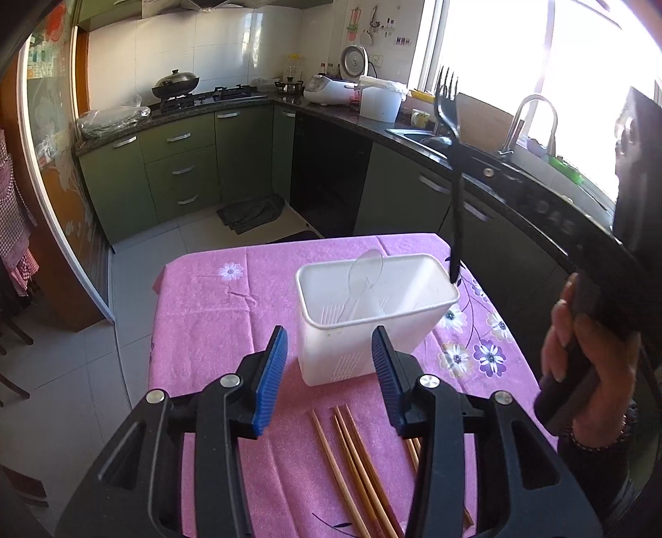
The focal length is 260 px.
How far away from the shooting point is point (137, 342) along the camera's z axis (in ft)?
3.087

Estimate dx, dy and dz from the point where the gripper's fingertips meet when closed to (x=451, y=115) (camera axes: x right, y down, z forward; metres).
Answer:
(0.090, -0.148, 0.013)

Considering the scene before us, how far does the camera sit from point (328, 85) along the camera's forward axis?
1091 millimetres

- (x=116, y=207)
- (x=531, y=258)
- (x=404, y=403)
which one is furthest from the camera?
(x=116, y=207)

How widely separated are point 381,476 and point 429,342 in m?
0.210

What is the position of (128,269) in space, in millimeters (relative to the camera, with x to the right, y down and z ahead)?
(-1238, -9, 1224)

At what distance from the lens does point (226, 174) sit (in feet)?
4.989

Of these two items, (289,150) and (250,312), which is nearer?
(250,312)

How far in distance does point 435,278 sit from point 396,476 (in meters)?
0.234

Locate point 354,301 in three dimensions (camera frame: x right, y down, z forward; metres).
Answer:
(0.026, 0.031, 0.253)

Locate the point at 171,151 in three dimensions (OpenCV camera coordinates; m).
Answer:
(-0.920, -0.700, 1.159)

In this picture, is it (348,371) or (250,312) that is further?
(250,312)

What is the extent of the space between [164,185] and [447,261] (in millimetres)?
1573

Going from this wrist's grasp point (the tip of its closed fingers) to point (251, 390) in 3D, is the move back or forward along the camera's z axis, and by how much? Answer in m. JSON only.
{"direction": "back", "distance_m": 0.054}

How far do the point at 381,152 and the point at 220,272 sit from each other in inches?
30.99

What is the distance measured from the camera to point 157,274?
124.3cm

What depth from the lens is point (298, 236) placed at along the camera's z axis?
1.616 metres

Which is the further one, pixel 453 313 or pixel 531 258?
pixel 531 258

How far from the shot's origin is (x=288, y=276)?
1.356 feet

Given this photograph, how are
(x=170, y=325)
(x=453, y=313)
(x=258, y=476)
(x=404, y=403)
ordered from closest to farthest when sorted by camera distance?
(x=404, y=403)
(x=258, y=476)
(x=170, y=325)
(x=453, y=313)

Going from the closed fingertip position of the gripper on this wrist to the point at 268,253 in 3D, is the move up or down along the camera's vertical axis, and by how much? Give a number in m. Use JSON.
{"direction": "up", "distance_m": 0.066}

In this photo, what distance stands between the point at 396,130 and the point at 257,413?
113.1 cm

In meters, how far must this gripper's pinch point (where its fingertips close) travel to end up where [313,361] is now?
0.105

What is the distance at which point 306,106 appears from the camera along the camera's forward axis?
1.160 m

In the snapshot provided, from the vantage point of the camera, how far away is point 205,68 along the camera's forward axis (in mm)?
1264

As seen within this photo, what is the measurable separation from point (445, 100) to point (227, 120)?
1528 millimetres

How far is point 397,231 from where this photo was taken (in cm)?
101.4
